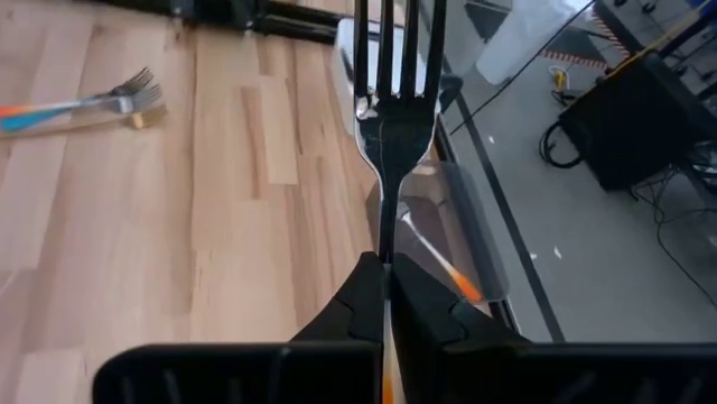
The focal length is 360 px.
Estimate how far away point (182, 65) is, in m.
0.532
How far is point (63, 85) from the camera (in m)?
0.453
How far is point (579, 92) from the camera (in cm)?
273.9
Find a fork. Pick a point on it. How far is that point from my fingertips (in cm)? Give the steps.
Where the fingertips would meet: at (390, 265), depth ~ 10.9 cm
Fork: at (394, 116), depth ~ 9.3 cm
Forward = object depth - fingertip depth = 9.3 - 10.9 = -1.6 cm
Right of the fingertips ~ 0.0 cm
Down from the fingertips ~ -4.1 cm
Total distance = sqrt(forward**2 + right**2 + down**2) = sqrt((-1.6)**2 + 0.0**2 + (-4.1)**2) = 4.4 cm
